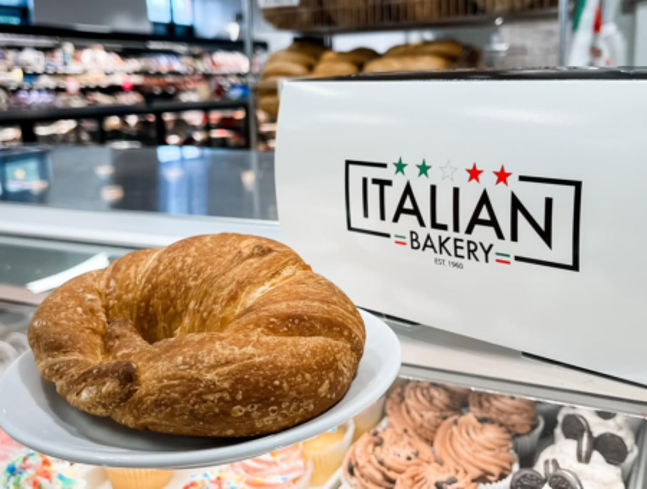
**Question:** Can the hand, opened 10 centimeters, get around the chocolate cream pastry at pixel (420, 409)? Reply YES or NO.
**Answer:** YES

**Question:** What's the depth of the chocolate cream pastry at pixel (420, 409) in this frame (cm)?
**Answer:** 78.5

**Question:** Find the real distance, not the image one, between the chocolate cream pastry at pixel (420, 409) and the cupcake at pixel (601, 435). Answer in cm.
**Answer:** 14.0

